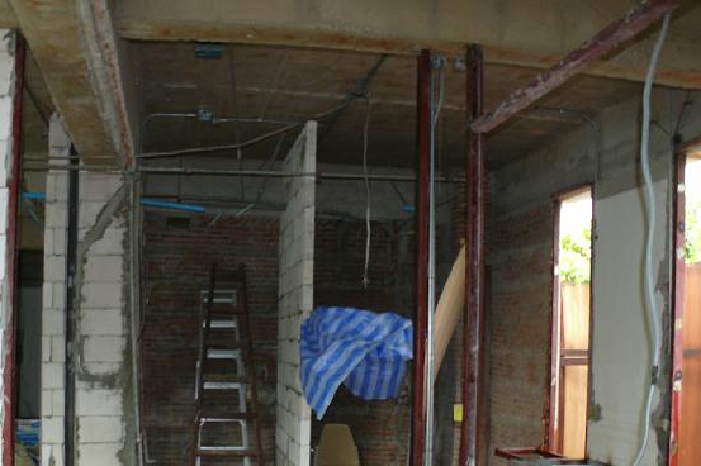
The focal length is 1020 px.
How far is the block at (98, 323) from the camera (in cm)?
778.1
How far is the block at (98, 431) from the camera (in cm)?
780.9
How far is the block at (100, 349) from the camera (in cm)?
778.8
